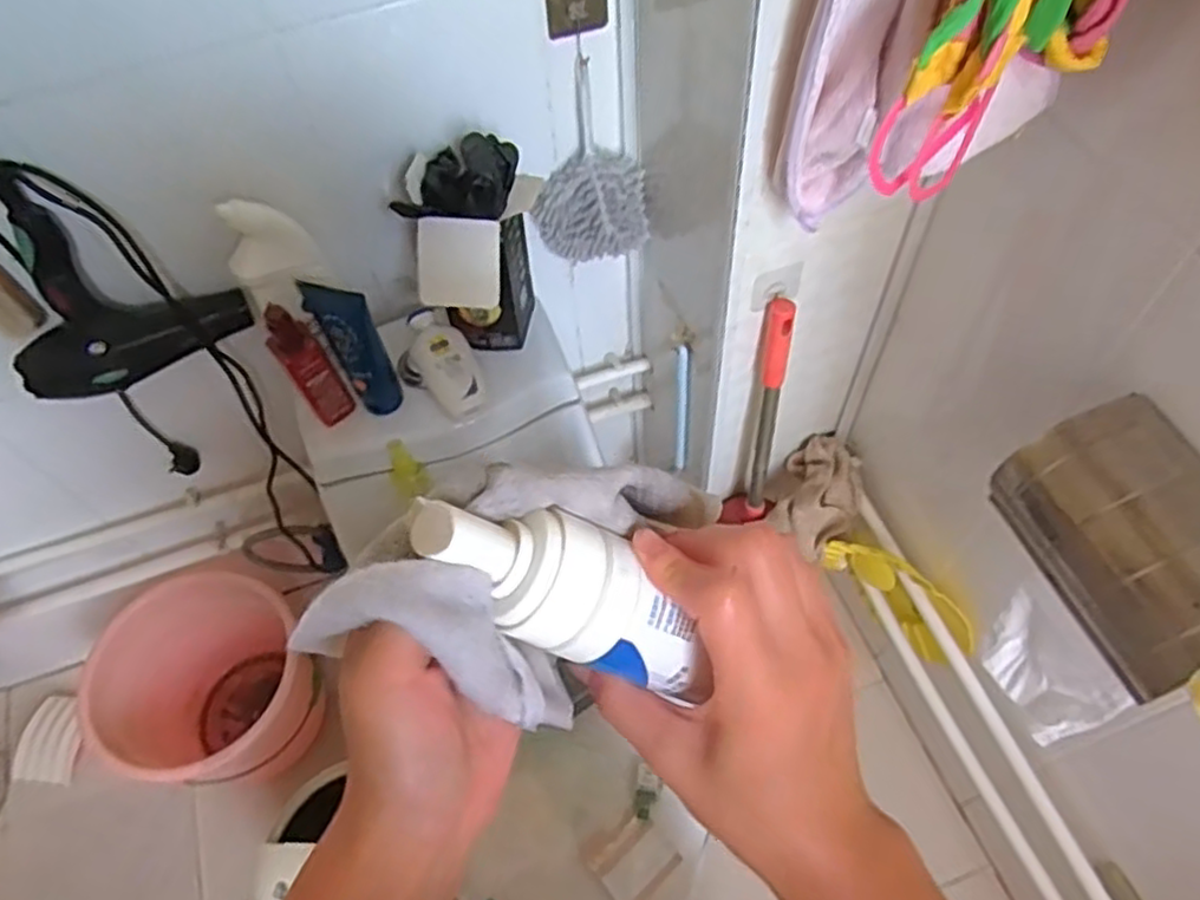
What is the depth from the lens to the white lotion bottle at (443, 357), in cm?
92.3
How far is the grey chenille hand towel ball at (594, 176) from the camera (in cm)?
93.5
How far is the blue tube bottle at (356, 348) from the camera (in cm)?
86.2
